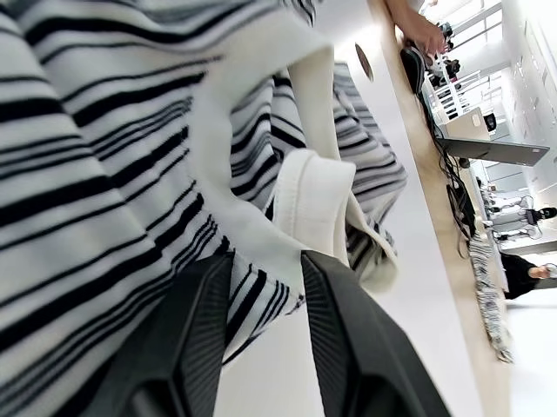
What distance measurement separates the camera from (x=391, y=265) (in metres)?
0.17

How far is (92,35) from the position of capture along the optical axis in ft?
0.26

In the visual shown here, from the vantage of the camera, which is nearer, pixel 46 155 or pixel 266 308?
pixel 46 155

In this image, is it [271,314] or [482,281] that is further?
[482,281]

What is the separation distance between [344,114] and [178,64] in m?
0.11

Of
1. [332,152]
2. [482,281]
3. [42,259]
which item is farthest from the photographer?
[482,281]

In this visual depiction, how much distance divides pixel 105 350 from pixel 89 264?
2.4 cm

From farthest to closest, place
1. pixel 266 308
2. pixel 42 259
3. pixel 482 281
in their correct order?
pixel 482 281, pixel 266 308, pixel 42 259

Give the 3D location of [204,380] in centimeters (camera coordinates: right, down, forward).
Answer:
(-1.8, 3.9, 6.8)

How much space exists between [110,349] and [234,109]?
93mm

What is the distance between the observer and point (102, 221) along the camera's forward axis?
0.07 metres

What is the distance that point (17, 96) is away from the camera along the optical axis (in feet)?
0.21

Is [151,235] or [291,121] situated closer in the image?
[151,235]

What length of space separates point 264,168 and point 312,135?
1.59 inches

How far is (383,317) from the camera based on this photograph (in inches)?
2.55

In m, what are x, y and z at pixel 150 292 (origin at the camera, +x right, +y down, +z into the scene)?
(-0.038, 0.020, 0.080)

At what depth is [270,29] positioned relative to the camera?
0.367 ft

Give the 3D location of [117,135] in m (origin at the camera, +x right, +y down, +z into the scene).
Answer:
(-0.047, -0.027, 0.078)

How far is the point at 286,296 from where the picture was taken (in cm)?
10.4

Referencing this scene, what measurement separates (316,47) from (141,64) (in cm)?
8.0

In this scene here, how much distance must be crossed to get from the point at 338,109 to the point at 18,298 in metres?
0.17

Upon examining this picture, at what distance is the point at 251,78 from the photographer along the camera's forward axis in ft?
0.36

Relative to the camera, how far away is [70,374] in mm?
68
